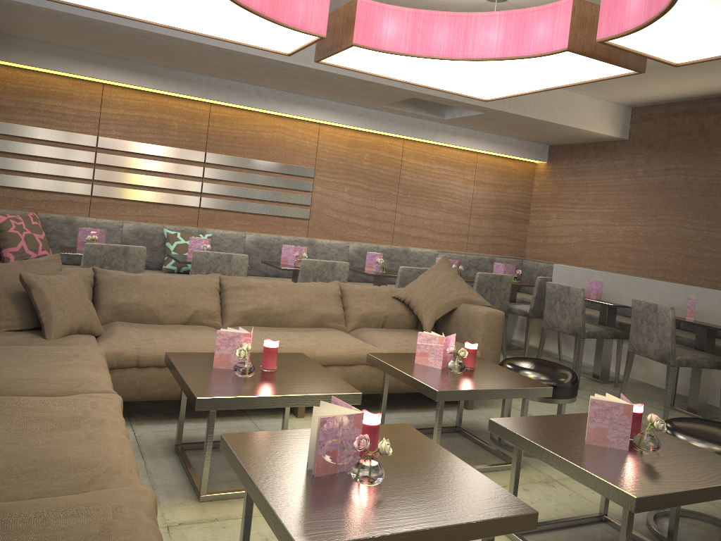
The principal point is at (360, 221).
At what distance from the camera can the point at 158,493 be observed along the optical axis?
2319mm

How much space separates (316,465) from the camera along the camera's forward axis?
1642 mm

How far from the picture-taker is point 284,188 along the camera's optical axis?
598 cm

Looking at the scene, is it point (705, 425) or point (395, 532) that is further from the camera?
point (705, 425)

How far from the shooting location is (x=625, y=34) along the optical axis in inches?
91.5

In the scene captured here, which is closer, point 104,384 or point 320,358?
point 104,384

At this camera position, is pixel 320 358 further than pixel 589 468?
Yes

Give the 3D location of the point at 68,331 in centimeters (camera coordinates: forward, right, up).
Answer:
(290, -136, -51)

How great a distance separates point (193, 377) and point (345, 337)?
133 cm

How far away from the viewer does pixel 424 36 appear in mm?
2956

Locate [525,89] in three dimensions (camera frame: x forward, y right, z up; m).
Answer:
(3.41, 0.90, 0.72)

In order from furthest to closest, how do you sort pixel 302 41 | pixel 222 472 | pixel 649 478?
pixel 302 41, pixel 222 472, pixel 649 478

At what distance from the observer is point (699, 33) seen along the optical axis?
225 centimetres

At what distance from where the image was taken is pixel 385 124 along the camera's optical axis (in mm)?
6221

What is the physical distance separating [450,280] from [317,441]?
2.55 meters

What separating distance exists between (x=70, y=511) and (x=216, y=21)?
6.87 feet

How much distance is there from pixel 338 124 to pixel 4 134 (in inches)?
114

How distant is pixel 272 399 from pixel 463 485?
2.85ft

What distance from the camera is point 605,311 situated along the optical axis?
16.8 ft

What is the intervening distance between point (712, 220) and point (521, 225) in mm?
2271

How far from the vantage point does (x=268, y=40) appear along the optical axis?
9.87 ft

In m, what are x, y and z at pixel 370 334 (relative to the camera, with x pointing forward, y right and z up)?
(3.81, 0.06, -0.69)

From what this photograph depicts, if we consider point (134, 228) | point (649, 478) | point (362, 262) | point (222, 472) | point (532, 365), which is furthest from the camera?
point (362, 262)
